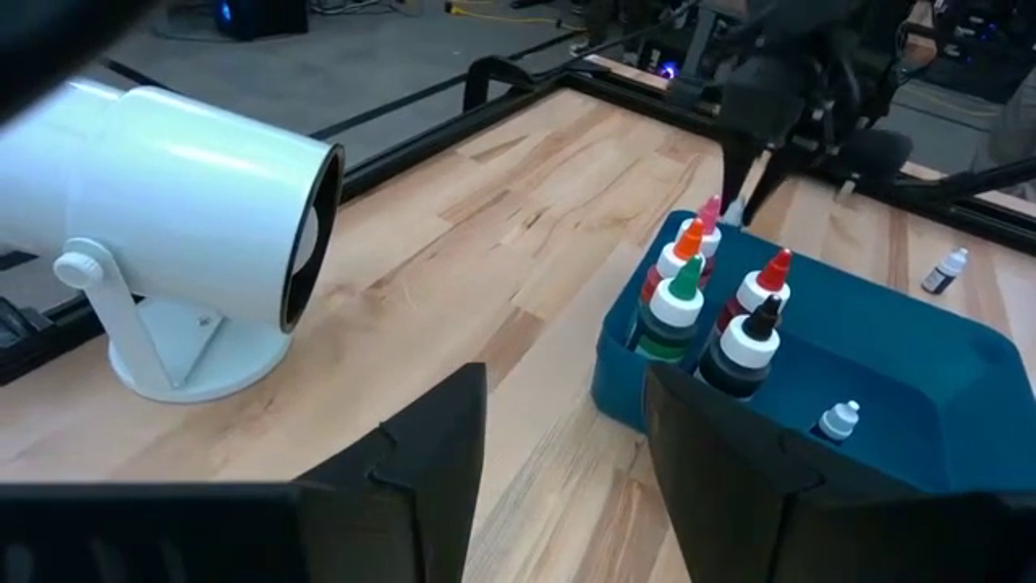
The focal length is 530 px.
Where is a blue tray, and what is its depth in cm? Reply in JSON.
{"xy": [929, 370], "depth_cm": 40.1}
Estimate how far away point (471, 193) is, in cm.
52.8
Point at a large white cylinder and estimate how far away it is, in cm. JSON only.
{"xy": [146, 172], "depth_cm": 22.7}
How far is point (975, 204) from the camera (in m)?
0.657
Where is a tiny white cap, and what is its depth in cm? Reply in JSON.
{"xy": [839, 420], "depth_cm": 32.0}
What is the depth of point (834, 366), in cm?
41.7
